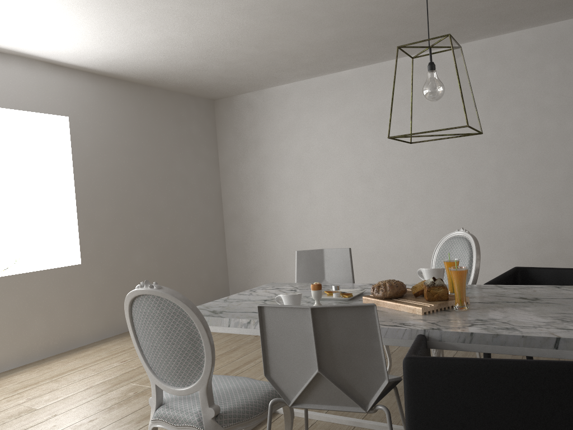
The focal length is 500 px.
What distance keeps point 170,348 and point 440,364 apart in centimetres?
85

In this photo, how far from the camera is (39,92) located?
4013mm

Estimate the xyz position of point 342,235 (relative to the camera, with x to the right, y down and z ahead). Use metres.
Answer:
(0.59, 0.21, 5.18)

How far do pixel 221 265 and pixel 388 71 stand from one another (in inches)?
112

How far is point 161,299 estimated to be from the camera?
157 centimetres

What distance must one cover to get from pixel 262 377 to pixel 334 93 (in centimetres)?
315

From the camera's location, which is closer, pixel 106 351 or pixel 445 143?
pixel 106 351

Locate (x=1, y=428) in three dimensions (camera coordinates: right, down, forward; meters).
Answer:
(-1.48, 1.11, 2.58)

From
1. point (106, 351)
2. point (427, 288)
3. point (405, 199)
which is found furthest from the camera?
point (405, 199)

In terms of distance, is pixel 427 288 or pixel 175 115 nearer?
pixel 427 288

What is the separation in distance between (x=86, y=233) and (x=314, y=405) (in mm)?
3358

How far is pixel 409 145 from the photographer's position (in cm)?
478

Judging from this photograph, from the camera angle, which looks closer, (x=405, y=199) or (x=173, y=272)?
(x=405, y=199)

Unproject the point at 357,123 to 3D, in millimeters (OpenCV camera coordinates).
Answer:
(724, -928, 5032)

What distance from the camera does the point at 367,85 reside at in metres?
4.95

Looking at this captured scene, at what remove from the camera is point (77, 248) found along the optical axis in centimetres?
426

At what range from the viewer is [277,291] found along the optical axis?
2669 mm

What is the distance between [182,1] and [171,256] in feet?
9.08

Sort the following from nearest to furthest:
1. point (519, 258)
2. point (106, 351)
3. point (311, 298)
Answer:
point (311, 298) < point (106, 351) < point (519, 258)

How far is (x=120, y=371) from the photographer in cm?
340

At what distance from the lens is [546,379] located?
48.6 inches

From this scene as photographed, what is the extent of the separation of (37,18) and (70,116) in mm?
1142

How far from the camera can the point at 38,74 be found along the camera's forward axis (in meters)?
4.01
